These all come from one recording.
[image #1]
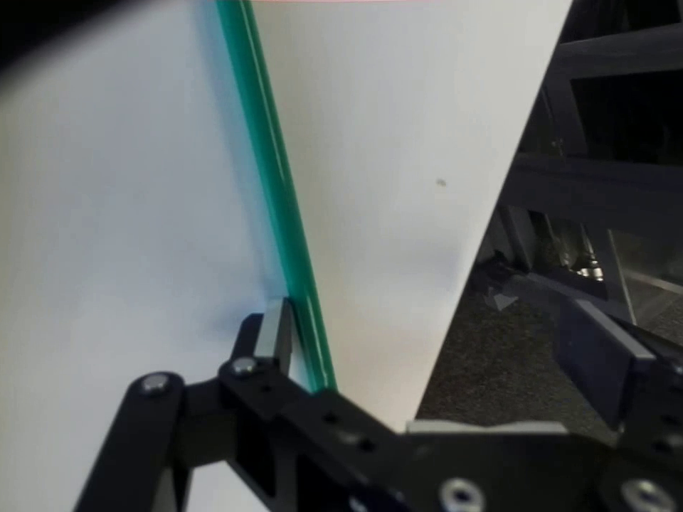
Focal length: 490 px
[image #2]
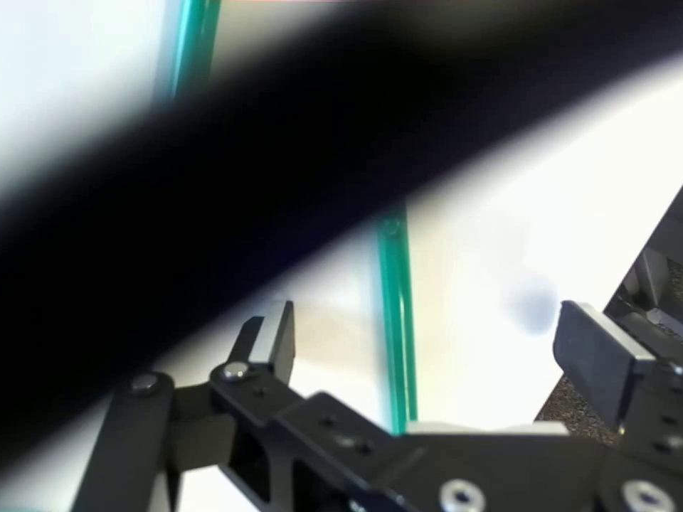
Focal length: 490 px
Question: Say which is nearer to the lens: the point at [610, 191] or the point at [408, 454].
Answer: point at [408, 454]

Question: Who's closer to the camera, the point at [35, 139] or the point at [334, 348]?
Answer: point at [35, 139]

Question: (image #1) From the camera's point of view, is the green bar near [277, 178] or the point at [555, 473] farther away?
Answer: green bar near [277, 178]

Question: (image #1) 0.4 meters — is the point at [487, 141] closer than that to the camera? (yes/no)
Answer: yes

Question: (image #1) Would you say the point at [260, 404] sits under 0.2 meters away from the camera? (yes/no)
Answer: yes

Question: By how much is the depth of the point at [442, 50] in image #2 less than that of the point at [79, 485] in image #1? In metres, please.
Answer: 0.022

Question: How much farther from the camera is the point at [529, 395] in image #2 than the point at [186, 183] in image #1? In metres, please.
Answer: 0.034

